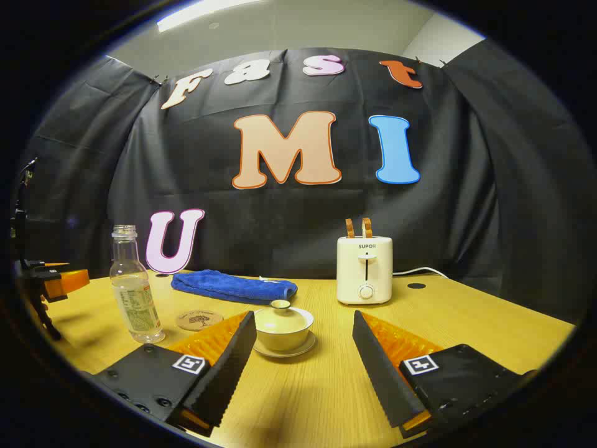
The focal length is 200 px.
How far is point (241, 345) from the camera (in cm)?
10.0
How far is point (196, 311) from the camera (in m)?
0.357
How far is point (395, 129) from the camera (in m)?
0.643
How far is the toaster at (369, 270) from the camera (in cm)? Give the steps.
Physical span ≈ 13.2 cm
Opposite edges: (336, 270), (392, 270)
Span in pixels = 392 - 336 = 56 px
Distance = focal length * physical span / span in pixels = 200 * 13.2 / 56 = 47.1 cm
